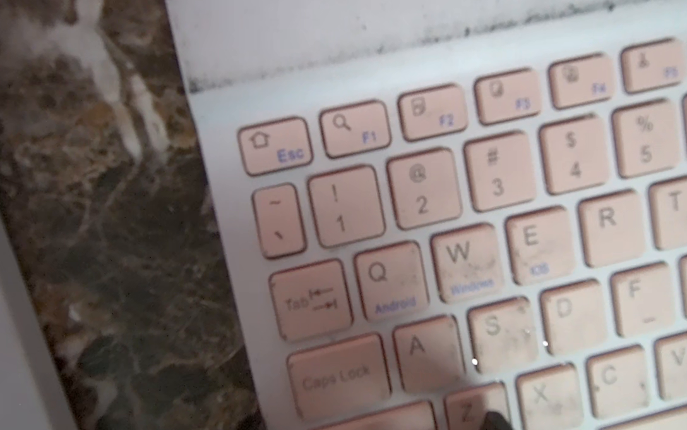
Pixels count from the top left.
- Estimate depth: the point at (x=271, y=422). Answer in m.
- Roughly 0.093 meters
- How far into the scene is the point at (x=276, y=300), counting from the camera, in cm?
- Roughly 9.0 centimeters
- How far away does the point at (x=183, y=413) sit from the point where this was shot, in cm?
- Roughly 9.8 centimeters
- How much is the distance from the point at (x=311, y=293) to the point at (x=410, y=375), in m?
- Roughly 0.027 meters
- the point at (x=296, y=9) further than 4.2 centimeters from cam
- Yes
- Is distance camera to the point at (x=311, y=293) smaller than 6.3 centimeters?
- No
